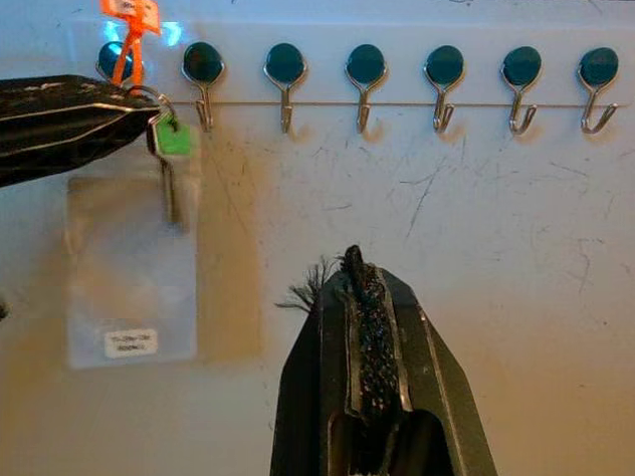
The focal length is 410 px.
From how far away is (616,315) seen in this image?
23.6 centimetres

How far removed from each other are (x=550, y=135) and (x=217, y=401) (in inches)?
9.13

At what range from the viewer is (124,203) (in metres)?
0.20

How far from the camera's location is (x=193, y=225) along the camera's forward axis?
210mm

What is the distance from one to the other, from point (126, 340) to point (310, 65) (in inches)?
6.57

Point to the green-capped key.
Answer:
(174, 139)

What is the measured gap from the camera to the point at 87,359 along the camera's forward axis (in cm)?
20.1

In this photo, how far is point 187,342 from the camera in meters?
0.21

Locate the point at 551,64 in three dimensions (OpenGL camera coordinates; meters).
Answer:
(0.119, 0.088, -0.205)

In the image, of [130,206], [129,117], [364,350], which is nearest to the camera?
[364,350]

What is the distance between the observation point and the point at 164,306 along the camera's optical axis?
8.16 inches

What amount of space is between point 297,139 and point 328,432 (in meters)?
0.17

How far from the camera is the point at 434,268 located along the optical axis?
228 mm

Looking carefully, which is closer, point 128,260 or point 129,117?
point 129,117

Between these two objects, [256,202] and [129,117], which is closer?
[129,117]

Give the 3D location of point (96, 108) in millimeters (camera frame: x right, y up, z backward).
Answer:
(-70, 41, -128)

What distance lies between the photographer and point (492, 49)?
20.3 cm

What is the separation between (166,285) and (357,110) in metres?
0.13
